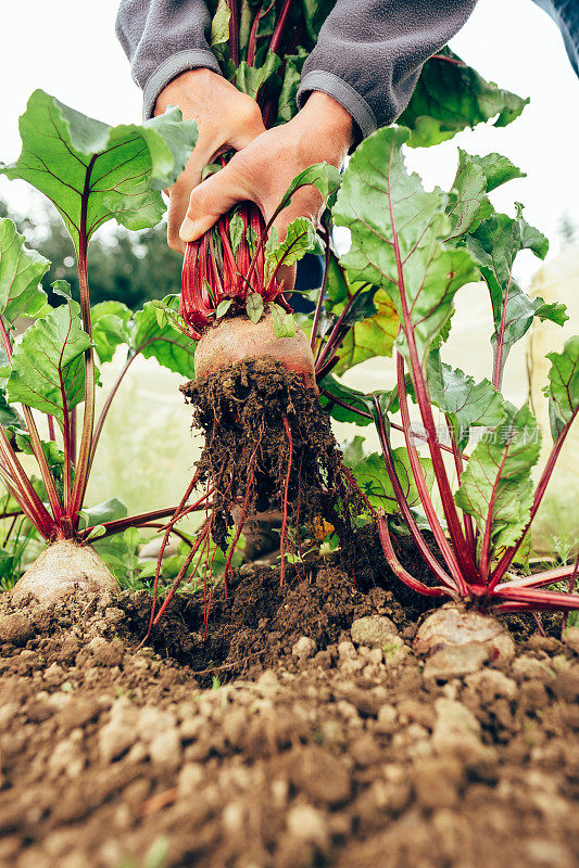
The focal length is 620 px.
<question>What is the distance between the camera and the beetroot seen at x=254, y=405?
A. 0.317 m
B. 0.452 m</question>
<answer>B.</answer>
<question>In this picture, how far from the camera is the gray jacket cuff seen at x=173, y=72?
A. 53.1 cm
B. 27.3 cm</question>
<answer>A.</answer>
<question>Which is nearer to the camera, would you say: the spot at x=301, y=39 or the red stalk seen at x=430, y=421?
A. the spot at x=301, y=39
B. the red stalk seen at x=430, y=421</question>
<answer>B.</answer>
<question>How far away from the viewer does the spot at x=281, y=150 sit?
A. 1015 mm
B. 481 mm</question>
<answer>B.</answer>
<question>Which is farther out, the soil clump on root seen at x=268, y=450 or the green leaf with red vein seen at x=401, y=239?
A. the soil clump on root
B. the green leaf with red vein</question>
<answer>A.</answer>
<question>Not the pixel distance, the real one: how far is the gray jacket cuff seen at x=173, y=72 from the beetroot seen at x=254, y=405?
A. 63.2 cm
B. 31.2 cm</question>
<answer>B.</answer>
